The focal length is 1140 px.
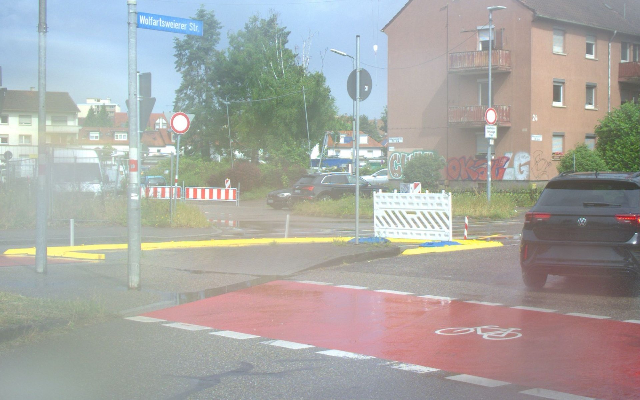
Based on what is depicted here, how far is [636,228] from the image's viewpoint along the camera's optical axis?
44.3ft

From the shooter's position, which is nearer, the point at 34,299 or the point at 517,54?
the point at 34,299

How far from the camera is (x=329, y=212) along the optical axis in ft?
138

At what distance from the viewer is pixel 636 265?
533 inches

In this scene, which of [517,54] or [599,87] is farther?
[599,87]

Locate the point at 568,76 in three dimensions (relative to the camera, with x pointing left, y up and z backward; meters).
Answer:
(-13.13, 6.23, -59.74)

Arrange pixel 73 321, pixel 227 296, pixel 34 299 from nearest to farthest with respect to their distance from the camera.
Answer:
pixel 73 321, pixel 34 299, pixel 227 296

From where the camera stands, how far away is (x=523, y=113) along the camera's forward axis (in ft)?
192

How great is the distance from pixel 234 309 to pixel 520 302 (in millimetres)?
3650

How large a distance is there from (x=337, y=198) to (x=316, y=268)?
26.6m

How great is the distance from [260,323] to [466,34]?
51198 millimetres

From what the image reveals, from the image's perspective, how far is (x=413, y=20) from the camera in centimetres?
6339

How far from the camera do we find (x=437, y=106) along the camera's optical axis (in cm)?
6246

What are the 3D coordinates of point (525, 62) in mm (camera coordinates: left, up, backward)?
(-10615, 6800, -58476)

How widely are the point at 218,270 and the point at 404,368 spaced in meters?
8.58

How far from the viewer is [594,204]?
13.9 meters

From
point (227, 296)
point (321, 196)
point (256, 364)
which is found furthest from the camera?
point (321, 196)

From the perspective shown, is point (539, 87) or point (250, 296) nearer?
point (250, 296)

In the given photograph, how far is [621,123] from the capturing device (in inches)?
2308

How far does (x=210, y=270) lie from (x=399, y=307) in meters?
5.17

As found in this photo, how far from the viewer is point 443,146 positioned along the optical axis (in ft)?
204

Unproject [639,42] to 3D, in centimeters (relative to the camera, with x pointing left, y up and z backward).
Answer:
(-1849, 876, -6572)

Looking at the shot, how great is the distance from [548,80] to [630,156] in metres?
5.69
